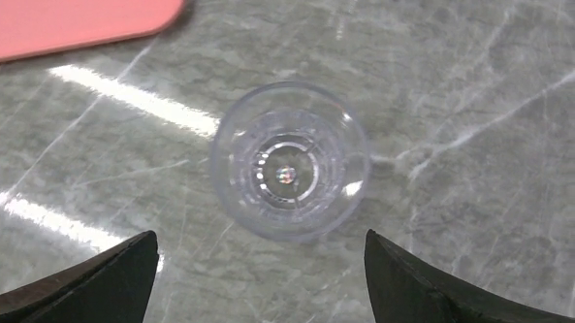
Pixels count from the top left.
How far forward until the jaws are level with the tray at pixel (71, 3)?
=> Approx. 21.7 cm
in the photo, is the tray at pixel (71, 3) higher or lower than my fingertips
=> Higher
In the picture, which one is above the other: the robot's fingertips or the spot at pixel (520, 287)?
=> The robot's fingertips
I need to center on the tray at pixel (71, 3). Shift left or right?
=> Left
